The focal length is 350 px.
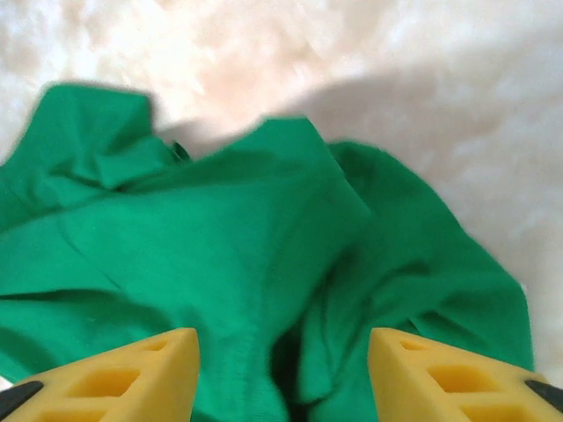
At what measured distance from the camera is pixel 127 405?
5.7 cm

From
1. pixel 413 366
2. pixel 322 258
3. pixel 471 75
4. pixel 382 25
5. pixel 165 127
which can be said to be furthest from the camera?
pixel 165 127

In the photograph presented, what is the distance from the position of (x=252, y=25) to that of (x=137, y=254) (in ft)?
0.572

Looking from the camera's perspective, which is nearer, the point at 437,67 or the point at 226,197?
the point at 226,197

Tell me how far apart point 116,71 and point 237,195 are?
227 millimetres

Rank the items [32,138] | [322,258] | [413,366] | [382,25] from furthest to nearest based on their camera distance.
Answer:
1. [32,138]
2. [382,25]
3. [322,258]
4. [413,366]

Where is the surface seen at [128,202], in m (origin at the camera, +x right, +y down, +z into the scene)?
(-0.077, -0.006, 0.174)

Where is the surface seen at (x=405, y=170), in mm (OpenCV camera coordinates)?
(64, -23, 178)

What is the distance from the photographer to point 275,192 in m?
0.150

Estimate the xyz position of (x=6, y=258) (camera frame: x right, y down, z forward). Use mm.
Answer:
(-172, 28, 213)

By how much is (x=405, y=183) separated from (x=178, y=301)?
0.421 feet

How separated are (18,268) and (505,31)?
0.304 metres

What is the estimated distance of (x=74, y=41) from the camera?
333 millimetres

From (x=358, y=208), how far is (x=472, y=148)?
71mm

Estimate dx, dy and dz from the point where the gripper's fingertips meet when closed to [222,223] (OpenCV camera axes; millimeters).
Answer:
(-27, -31, 60)

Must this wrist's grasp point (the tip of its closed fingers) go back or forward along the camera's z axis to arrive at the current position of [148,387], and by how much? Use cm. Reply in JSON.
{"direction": "back", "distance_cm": 3.1}

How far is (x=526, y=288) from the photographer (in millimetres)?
157

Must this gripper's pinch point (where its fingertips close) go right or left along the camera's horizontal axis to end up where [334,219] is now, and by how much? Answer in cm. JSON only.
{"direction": "right", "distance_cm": 2.3}

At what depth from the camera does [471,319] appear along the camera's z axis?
0.484ft

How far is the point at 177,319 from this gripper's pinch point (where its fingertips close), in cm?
9.8

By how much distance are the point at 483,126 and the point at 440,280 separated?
8.2 cm

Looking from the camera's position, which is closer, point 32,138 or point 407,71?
point 407,71

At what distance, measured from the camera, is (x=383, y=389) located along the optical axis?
8.2 centimetres

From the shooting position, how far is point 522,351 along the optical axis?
0.144m

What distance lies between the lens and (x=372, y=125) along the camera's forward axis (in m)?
0.196

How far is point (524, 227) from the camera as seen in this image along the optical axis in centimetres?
15.9

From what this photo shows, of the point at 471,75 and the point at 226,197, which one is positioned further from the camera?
the point at 471,75
